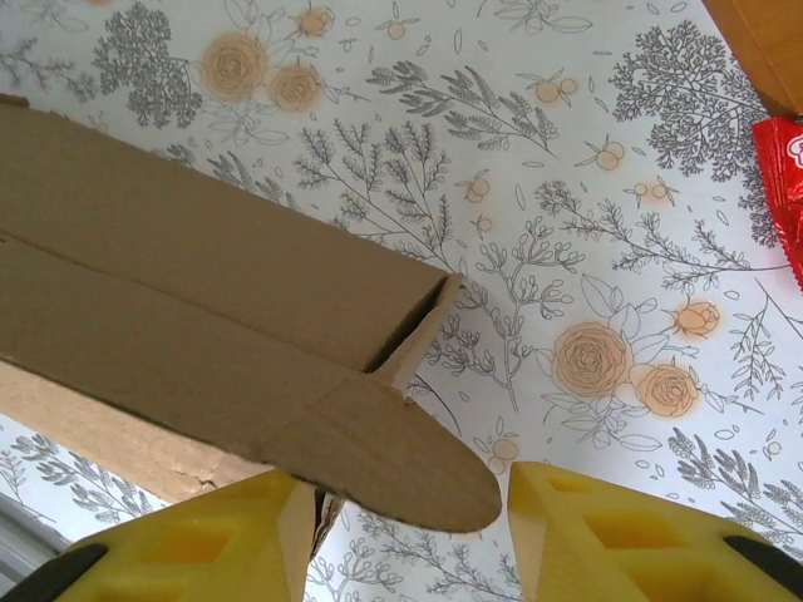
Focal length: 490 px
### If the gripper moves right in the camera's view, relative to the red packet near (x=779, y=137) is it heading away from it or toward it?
toward it

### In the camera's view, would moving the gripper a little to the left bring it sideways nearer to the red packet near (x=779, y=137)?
no

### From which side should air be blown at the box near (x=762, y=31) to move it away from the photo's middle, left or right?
left

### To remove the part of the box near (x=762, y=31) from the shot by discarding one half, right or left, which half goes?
right

